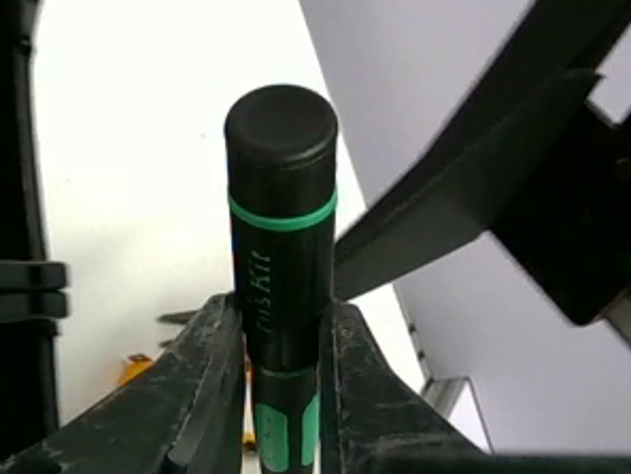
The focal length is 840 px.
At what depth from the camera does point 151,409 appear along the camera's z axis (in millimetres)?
93

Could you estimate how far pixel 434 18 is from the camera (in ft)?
2.359

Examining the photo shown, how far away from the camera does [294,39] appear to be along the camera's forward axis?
2.183ft

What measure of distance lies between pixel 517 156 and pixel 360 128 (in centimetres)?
58.6

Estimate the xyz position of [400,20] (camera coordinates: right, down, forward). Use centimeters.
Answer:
(7.5, -19.1, 73.1)

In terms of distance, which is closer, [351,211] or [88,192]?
[88,192]

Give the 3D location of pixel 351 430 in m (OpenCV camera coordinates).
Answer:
(0.004, 0.020, 0.087)

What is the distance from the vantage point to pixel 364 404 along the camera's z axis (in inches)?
3.71

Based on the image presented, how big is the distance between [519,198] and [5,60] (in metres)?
0.230

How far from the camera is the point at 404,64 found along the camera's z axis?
746 mm

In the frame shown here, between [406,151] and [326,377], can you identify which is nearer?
[326,377]

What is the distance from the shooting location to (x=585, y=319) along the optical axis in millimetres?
226

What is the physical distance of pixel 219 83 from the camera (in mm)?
563

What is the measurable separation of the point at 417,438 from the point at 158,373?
37mm

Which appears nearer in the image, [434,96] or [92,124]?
[92,124]

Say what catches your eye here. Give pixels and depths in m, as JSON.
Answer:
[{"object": "black-green screwdriver", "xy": [279, 241], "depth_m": 0.122}]

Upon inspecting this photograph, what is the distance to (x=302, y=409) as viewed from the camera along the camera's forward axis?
154mm

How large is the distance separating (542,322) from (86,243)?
0.501m
